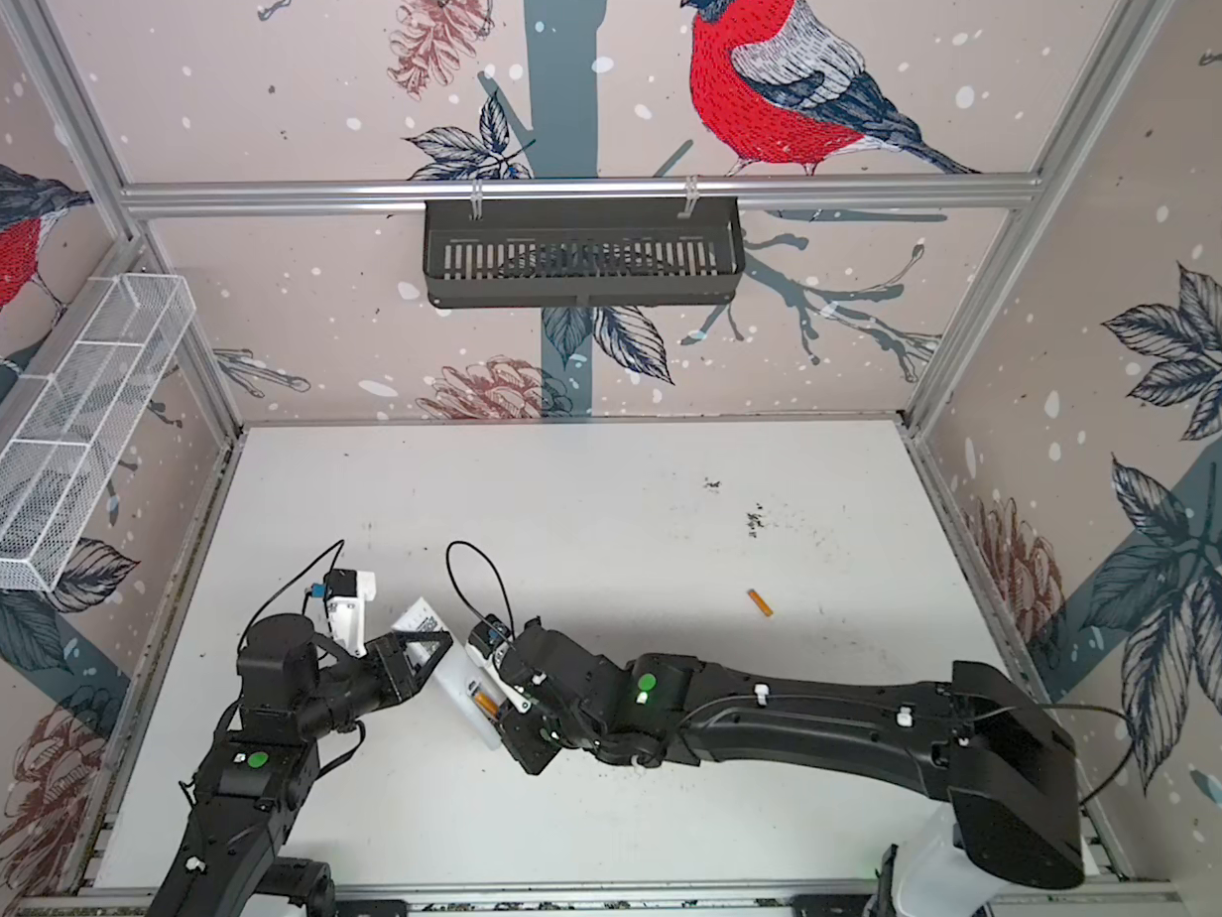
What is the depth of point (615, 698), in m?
0.613
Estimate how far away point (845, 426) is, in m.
1.244
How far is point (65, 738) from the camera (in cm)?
87.0
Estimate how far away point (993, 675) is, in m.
0.468
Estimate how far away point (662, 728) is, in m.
0.546
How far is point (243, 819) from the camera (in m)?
0.546
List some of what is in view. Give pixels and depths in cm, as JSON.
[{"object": "aluminium top crossbar", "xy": [679, 195], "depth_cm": 94.2}, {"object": "white wire mesh basket", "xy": [72, 418], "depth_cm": 82.7}]
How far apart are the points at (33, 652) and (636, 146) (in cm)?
95.9
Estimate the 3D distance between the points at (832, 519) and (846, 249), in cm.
40.1
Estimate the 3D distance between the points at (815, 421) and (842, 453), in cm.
9.2
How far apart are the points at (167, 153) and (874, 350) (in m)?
1.087
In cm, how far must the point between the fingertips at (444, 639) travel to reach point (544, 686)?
23.0
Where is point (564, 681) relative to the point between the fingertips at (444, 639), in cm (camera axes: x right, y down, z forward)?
12.4, -0.9, -20.1
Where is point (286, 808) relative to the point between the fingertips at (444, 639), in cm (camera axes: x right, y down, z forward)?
-10.3, 9.3, -20.4
